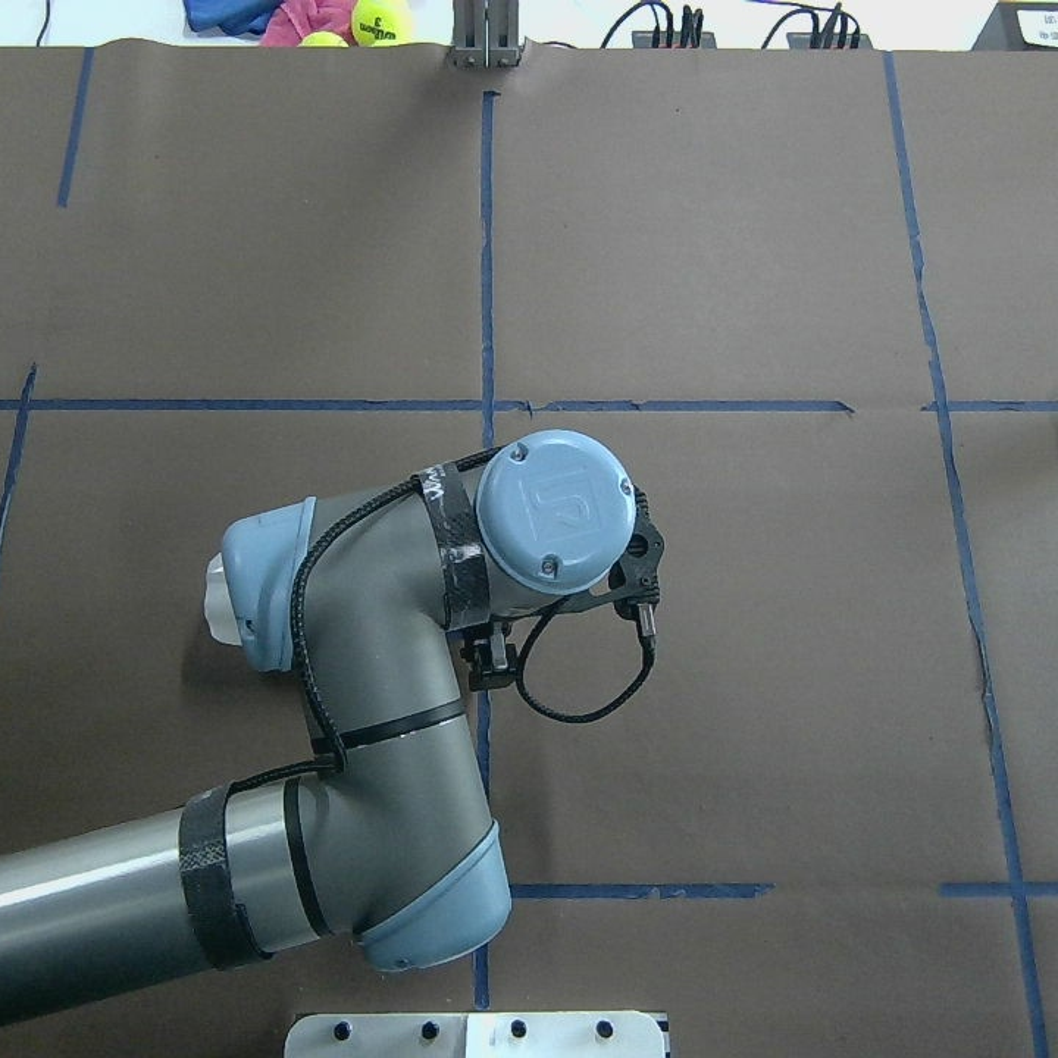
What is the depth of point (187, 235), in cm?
95.5
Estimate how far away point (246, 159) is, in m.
0.987
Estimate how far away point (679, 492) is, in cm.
86.6
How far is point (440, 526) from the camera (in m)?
0.481
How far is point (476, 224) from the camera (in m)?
0.967
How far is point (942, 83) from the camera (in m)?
1.026
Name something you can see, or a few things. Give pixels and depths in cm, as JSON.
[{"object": "pink cloth", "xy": [296, 19], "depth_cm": 115.8}, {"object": "spare yellow tennis ball", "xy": [375, 22], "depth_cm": 112.3}, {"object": "blue cloth", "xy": [206, 18], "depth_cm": 117.6}]
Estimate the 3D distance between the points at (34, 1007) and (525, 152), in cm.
81.9
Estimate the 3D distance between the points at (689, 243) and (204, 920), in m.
0.737
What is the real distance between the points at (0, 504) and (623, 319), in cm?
56.0
